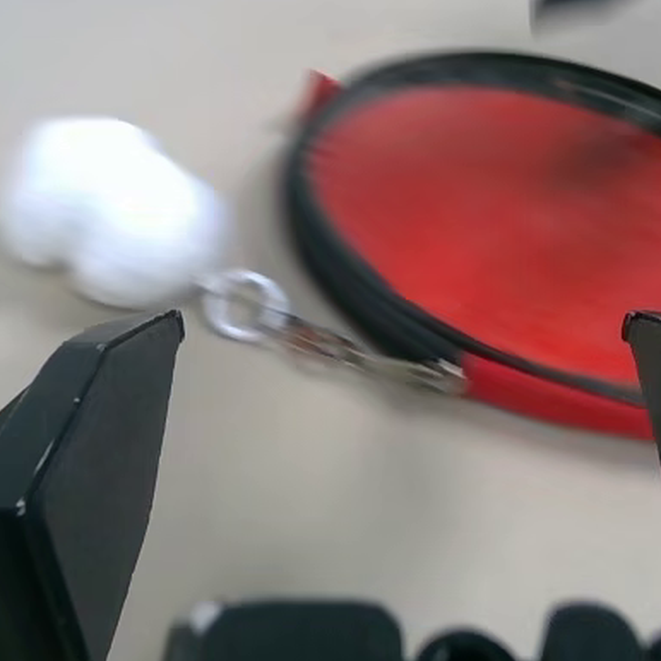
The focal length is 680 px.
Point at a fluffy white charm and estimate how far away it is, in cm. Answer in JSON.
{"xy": [98, 204], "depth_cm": 17.2}
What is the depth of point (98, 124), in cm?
18.6
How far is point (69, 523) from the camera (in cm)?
6.3
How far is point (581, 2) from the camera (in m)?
0.227
